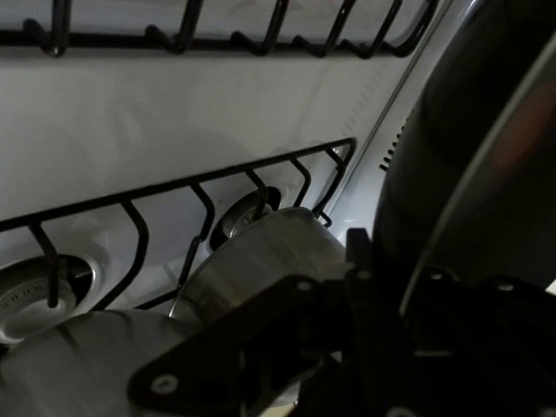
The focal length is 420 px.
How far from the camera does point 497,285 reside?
11.7 centimetres

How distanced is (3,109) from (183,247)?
0.220 m

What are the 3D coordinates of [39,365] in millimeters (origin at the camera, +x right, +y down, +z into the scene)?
(-132, 87, 241)

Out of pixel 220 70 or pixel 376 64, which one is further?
pixel 376 64

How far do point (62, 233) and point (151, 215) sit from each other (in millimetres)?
64

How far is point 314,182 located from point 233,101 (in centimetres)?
20.3

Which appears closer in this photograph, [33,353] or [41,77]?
[41,77]

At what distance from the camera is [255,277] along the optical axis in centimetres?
35.3

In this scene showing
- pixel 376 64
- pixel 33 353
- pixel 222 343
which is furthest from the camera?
pixel 376 64

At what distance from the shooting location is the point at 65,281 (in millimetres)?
334

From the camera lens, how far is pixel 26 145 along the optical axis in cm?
22.8

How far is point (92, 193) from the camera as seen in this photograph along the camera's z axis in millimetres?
282

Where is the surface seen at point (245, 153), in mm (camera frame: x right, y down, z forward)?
(-28, -47, 365)

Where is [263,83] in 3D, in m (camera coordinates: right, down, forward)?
(-0.011, -0.093, 0.316)

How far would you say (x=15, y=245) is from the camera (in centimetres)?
28.2

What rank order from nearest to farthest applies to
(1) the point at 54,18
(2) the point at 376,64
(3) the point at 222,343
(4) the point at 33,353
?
(3) the point at 222,343 → (1) the point at 54,18 → (4) the point at 33,353 → (2) the point at 376,64

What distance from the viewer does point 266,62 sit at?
0.991ft

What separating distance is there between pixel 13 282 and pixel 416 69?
41.5 centimetres

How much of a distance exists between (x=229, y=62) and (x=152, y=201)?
0.395 ft

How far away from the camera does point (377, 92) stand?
0.446 m

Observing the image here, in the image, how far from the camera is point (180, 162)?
0.318 metres

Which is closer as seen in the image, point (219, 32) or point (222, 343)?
point (222, 343)

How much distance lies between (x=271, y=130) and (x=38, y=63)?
19.6cm
